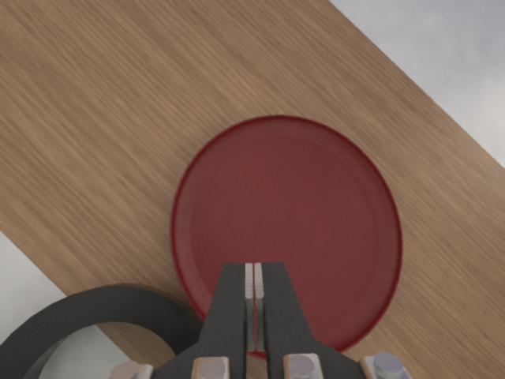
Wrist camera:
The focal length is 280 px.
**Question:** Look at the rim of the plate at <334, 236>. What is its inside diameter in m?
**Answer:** 0.161

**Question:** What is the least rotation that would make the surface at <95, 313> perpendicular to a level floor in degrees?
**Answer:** 90

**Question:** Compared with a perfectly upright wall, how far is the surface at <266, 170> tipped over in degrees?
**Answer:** 90

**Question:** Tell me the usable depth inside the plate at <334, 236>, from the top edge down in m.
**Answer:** 0.010

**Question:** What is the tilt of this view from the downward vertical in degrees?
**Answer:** 20

